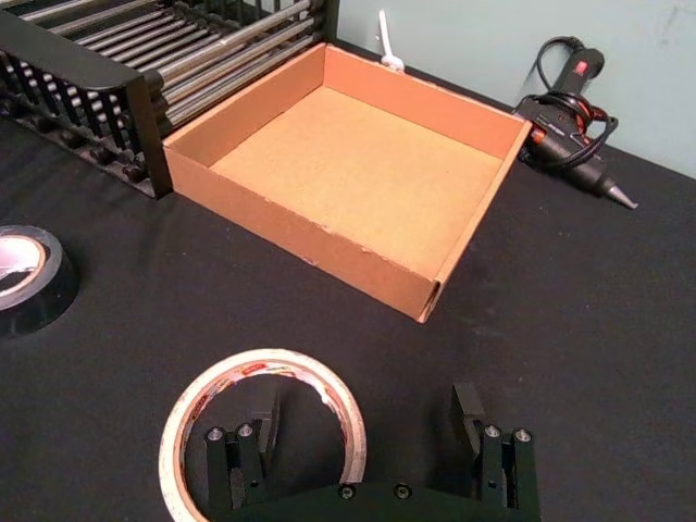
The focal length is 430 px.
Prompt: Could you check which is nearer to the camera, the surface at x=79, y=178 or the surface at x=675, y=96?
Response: The surface at x=79, y=178

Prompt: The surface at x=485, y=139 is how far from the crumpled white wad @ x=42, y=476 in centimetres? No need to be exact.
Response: I can't see the crumpled white wad here.

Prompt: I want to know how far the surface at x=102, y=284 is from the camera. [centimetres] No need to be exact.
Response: 25 cm

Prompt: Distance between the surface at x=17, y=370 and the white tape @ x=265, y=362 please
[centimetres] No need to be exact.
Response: 12 cm

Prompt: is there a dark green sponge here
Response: No

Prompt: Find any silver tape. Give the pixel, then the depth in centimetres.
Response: x=49, y=303, 22 cm

